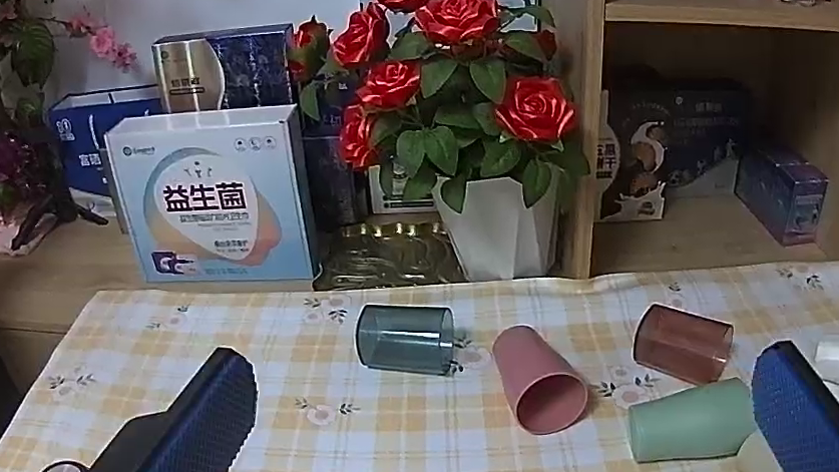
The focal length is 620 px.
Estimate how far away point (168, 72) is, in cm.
80.3
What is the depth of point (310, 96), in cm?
69.1
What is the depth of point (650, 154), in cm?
93.7
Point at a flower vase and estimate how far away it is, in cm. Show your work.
Location: (501, 236)
Endpoints: (450, 234), (557, 223)
Size in the image = √((557 − 450)² + (234 − 223)²) = 108 px
True size ≈ 13.4 cm
Depth = focal length × true size / size in the image = 620 × 13.4 / 108 = 76.9 cm
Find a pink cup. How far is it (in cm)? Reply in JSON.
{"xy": [523, 367], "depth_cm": 55.1}
